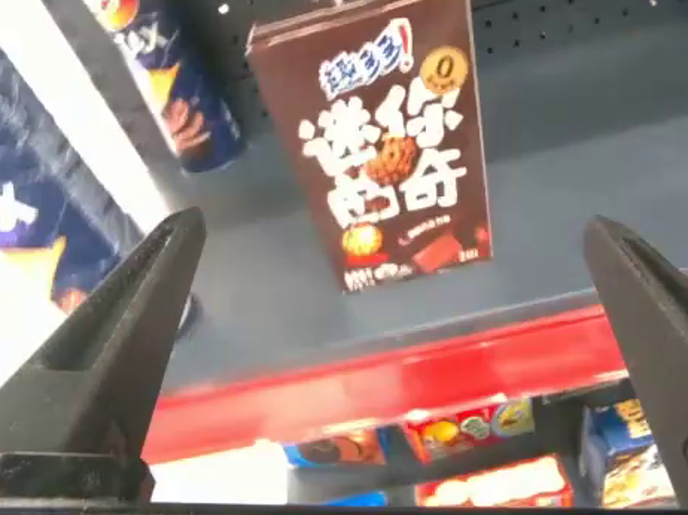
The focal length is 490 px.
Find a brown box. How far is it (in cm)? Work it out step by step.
Pixel: (390, 146)
Edge pixels: (291, 156), (479, 109)
Span in the image = sqrt((479 - 291)^2 + (156 - 109)^2) = 194 px
True span ≈ 8.8 cm
Depth = focal length * true span / span in the image = 490 * 8.8 / 194 = 22.2 cm
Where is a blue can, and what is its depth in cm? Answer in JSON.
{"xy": [183, 85], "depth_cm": 41.2}
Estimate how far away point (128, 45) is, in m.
0.390
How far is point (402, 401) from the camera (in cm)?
26.1
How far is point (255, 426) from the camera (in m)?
0.271
